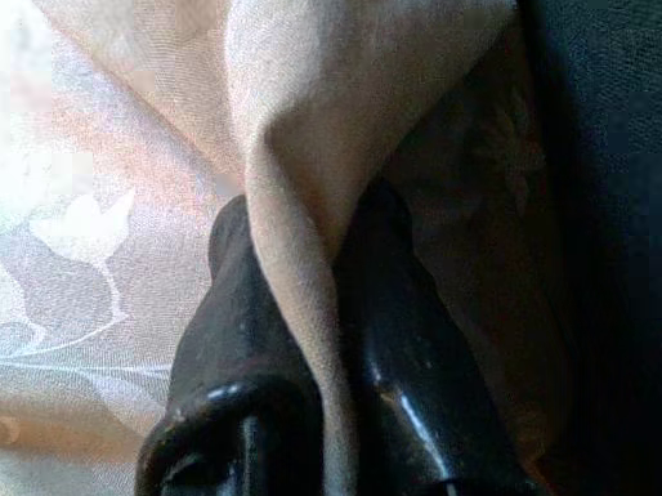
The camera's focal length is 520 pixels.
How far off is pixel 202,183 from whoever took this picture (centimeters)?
9.3 centimeters.
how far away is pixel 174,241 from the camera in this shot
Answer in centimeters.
9.5 centimeters.
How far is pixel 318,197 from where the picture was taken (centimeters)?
6.2 centimeters.
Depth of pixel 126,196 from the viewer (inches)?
3.9 inches.
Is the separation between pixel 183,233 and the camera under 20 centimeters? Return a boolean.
True
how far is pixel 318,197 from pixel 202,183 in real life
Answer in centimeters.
3.9 centimeters.
